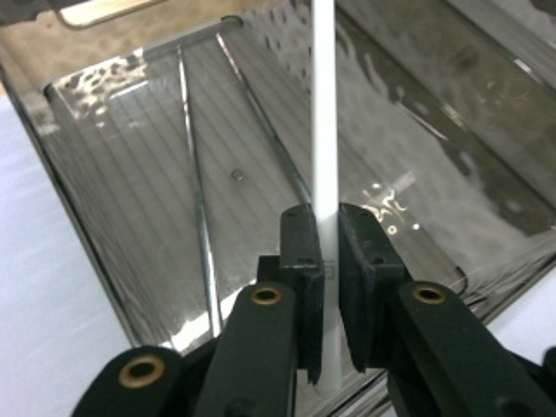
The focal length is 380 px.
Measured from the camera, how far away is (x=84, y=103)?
0.25 meters

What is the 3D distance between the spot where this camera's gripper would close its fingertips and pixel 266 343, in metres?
0.06

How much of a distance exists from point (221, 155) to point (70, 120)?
100mm

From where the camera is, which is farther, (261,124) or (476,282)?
(261,124)

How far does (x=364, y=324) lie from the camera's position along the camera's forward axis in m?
0.07

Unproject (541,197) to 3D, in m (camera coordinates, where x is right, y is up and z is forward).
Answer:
(0.144, 0.006, 0.199)

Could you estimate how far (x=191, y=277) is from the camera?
0.20 m

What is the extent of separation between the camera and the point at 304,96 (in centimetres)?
25.7

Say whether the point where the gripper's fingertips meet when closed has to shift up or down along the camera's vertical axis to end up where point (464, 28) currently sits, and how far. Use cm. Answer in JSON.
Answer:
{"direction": "up", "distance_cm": 10.1}

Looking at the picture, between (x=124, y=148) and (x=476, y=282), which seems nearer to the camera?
(x=476, y=282)

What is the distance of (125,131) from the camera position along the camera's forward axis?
240mm

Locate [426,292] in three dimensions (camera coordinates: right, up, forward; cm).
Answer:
(2.6, -1.5, 6.5)

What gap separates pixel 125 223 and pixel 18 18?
0.14 meters

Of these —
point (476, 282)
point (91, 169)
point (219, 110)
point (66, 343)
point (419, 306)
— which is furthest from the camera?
point (219, 110)

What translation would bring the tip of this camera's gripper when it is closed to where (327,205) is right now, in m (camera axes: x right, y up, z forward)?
(-0.003, 0.008, -0.024)

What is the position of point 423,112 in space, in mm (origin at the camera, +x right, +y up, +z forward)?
(97, 64, 248)

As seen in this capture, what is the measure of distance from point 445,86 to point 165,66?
185mm

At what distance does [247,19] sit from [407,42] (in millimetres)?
121

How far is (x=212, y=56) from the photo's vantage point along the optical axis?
27.1 centimetres

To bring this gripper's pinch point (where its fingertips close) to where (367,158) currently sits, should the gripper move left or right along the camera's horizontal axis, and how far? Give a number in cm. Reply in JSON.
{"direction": "right", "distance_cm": 4.2}

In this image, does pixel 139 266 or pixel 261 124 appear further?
pixel 261 124

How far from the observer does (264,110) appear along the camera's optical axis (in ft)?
0.82

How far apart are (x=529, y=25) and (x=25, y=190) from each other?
0.39m

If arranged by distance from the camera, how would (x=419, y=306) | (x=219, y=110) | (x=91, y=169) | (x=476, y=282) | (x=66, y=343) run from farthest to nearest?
(x=219, y=110)
(x=91, y=169)
(x=476, y=282)
(x=66, y=343)
(x=419, y=306)

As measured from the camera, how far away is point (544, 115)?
0.574ft

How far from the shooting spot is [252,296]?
0.07 metres

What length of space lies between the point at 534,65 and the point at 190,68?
0.26 meters
